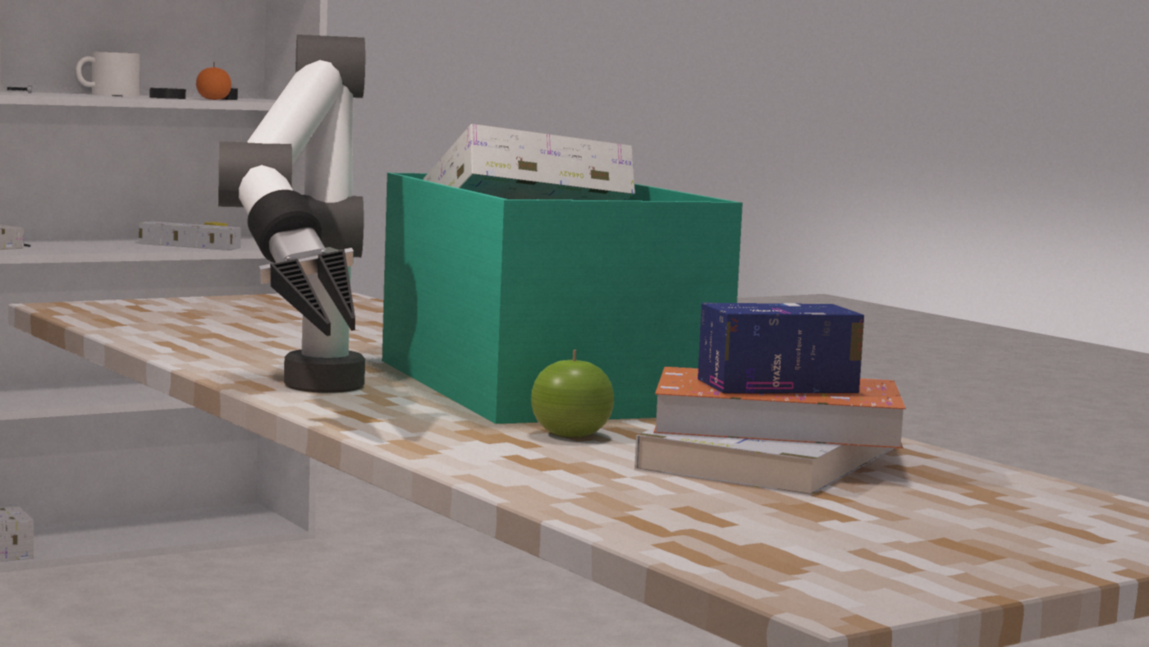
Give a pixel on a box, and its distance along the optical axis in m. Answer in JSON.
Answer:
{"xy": [780, 348], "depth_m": 1.630}

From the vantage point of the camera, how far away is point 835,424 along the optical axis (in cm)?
159.9

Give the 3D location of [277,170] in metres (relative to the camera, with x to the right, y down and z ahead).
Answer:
(-0.292, -0.151, 1.792)

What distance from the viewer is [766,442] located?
1597mm

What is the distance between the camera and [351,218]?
6.232 feet

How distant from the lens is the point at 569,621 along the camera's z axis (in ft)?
10.519

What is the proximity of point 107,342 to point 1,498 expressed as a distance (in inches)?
62.02

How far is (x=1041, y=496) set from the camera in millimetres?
1571

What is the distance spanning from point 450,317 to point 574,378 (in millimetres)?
245

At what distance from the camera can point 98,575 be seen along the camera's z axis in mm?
3358

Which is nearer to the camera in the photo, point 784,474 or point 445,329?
point 784,474

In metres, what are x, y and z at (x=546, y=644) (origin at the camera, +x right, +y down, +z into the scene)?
(-0.048, 0.540, 3.073)

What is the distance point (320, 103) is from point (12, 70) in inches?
72.16

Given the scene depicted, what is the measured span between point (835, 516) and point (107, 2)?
2522mm

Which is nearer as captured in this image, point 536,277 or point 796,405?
point 796,405

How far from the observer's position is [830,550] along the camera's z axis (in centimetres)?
136.1

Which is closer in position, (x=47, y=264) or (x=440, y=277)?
(x=440, y=277)

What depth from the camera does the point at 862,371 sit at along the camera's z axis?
19.991 ft
